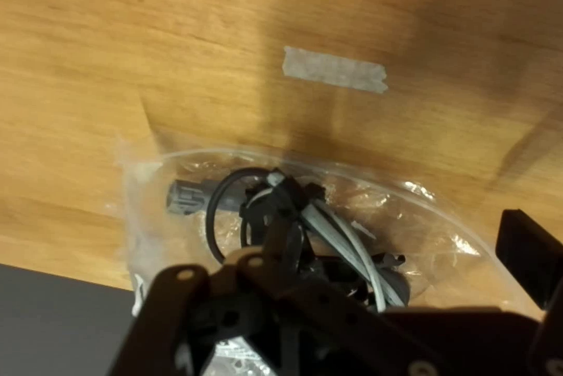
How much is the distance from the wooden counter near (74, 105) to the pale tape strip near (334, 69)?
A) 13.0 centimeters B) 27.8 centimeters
A)

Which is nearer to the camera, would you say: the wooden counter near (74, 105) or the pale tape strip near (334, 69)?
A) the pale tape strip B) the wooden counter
A)

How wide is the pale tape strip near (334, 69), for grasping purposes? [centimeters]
1.2 centimeters.

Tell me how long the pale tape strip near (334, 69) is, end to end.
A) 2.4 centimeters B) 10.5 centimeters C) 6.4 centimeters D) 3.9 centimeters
D)

